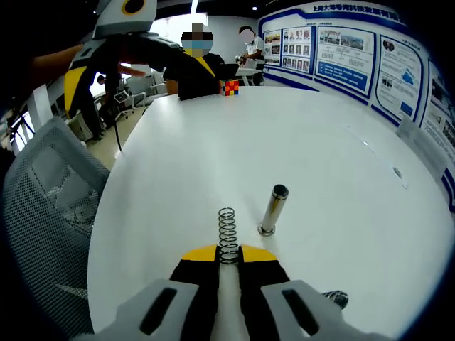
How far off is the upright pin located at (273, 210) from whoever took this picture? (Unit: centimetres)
10.5 cm
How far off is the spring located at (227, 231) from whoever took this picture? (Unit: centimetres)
13.6 cm
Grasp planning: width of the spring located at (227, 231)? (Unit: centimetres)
1.6 cm
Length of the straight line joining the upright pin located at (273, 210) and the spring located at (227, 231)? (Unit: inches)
2.1 in
